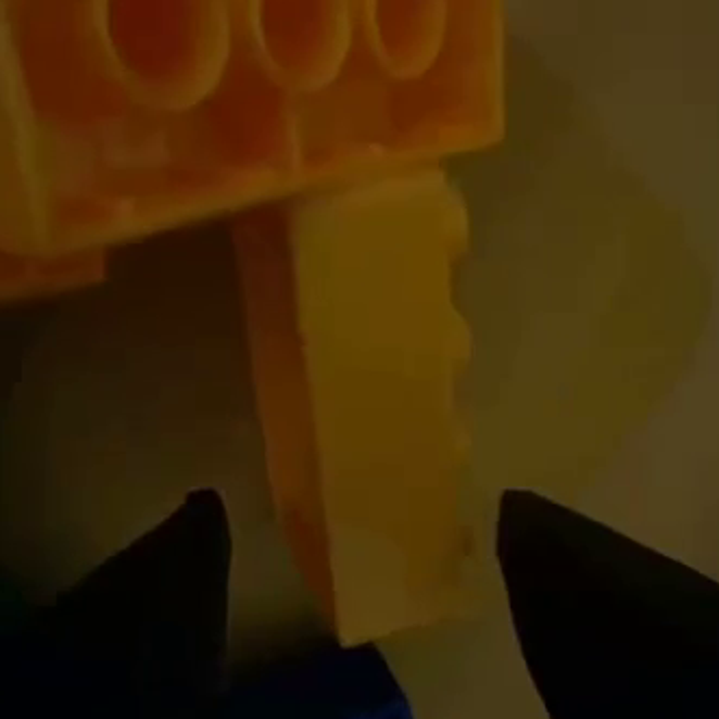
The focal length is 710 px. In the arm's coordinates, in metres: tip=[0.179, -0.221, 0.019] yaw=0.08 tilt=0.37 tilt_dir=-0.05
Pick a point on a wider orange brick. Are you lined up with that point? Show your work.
Wider orange brick: pixel (203, 109)
Going straight down, the gripper lands at: (369, 519)
Error right in the picture ≈ -0.025 m
Error up in the picture ≈ 0.059 m
Picture right, in the arm's axes = (cos(yaw), sin(yaw)) = (cos(0.08), sin(0.08)) = (0.997, 0.080)
Picture up, in the arm's axes = (-sin(yaw), cos(yaw)) = (-0.080, 0.997)
Move = error right · picture right + error up · picture up = -0.025 · (0.997, 0.080) + 0.059 · (-0.080, 0.997) = (-0.030, 0.057) m
Goal = tip + move = (0.179, -0.221) + (-0.030, 0.057) = (0.149, -0.164) m
Distance to move = √((-0.030)² + 0.057²) = 0.064 m
Lined up (within 0.02 m)? 0.064 ≥ 0.02, so no
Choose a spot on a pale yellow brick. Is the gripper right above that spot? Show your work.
Pale yellow brick: pixel (366, 402)
Going straight down, the gripper lands at: (369, 519)
Error right in the picture ≈ -0.006 m
Error up in the picture ≈ 0.025 m
Picture right, in the arm's axes = (cos(yaw), sin(yaw)) = (cos(0.08), sin(0.08)) = (0.997, 0.080)
Picture up, in the arm's axes = (-sin(yaw), cos(yaw)) = (-0.080, 0.997)
Move = error right · picture right + error up · picture up = -0.006 · (0.997, 0.080) + 0.025 · (-0.080, 0.997) = (-0.008, 0.024) m
Goal = tip + move = (0.179, -0.221) + (-0.008, 0.024) = (0.171, -0.197) m
Distance to move = √((-0.008)² + 0.024²) = 0.025 m
Lined up (within 0.02 m)? 0.025 ≥ 0.02, so no
